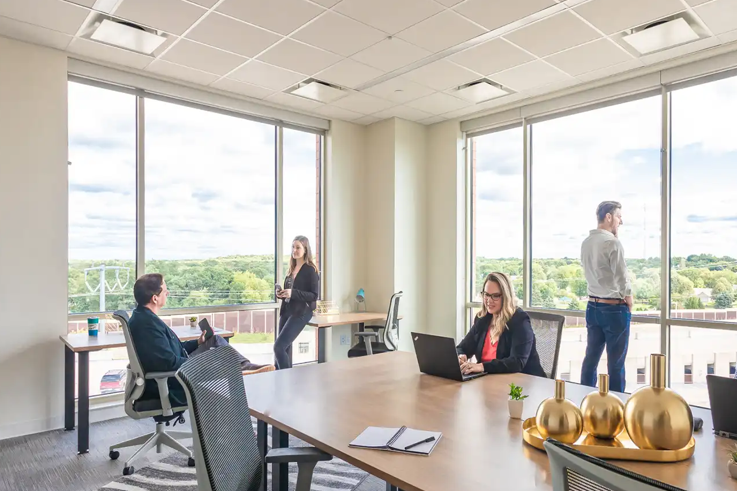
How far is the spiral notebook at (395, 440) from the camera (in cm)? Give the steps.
Opposite edges: (358, 434), (437, 443)
Actual size ≈ 24.9 cm
Size in pixels = √((437 − 358)² + (443 − 434)²) = 80 px
Focal length ≈ 510 px
Depth = focal length × actual size / size in pixels = 510 × 24.9 / 80 = 158.7 cm
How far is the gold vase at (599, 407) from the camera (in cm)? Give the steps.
Opposite edges: (601, 373), (602, 439)
Actual size ≈ 19.2 cm
Size in pixels = √((602 − 601)² + (439 − 373)²) = 66 px
Depth = focal length × actual size / size in pixels = 510 × 19.2 / 66 = 148.4 cm
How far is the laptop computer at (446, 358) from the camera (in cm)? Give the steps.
Opposite edges: (411, 333), (484, 375)
Actual size ≈ 40.7 cm
Size in pixels = √((484 − 411)² + (375 − 333)²) = 84 px
Depth = focal length × actual size / size in pixels = 510 × 40.7 / 84 = 247.1 cm
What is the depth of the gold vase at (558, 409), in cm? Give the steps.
Opposite edges: (560, 379), (560, 442)
Actual size ≈ 18.5 cm
Size in pixels = 442 − 379 = 63 px
Depth = focal length × actual size / size in pixels = 510 × 18.5 / 63 = 149.8 cm
